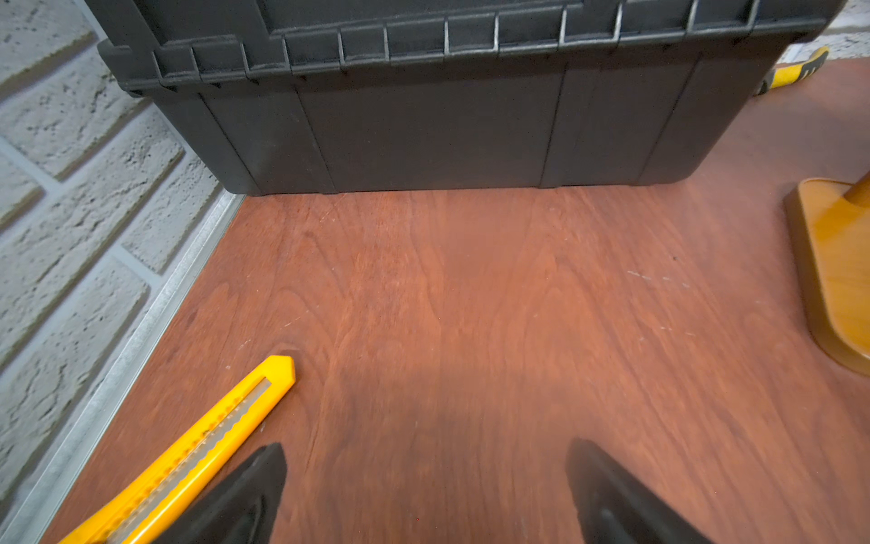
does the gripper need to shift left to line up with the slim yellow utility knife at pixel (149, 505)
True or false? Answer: True
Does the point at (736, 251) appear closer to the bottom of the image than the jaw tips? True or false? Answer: False.
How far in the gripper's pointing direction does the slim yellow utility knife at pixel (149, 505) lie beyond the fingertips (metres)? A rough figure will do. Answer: Along the tool axis, the slim yellow utility knife at pixel (149, 505) sits beyond the tool tip by 0.02 m.
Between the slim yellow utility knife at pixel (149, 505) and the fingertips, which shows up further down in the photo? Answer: The slim yellow utility knife at pixel (149, 505) is further down in the photo.
